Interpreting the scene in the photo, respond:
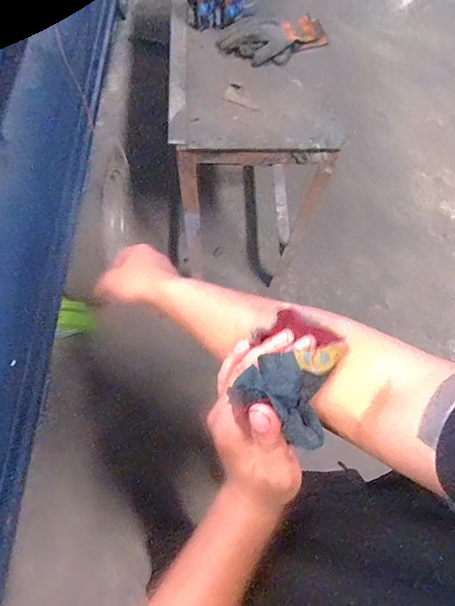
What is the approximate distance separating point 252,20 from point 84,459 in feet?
4.437

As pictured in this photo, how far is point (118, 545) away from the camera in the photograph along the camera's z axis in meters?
1.260

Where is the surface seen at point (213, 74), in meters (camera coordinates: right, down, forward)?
(-0.032, -0.510, 0.874)

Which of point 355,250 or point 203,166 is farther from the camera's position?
point 355,250

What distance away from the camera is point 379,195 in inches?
63.82

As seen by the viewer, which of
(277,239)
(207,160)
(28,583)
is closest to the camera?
(207,160)

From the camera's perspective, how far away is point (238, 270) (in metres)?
1.025

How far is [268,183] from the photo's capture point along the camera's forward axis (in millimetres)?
897

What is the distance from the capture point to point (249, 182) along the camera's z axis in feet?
2.950

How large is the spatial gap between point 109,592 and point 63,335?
807mm

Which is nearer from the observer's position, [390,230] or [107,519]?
[107,519]

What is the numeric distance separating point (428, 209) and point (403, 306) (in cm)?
48.4

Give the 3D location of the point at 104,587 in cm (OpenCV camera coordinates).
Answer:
(-37.8, 87.8, 120.8)

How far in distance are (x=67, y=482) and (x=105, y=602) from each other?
37.1 cm

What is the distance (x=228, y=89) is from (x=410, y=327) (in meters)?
1.256

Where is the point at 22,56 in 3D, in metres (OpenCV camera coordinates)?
(-0.325, -0.391, 0.621)

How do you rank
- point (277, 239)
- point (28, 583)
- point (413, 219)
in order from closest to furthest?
point (277, 239)
point (28, 583)
point (413, 219)

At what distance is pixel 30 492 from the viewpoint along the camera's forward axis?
1.220 metres

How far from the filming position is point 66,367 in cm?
129.6

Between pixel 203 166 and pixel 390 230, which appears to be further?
pixel 390 230

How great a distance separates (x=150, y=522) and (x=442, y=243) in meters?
1.545

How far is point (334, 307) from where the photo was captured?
1607 mm

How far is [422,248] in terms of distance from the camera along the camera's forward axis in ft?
5.395
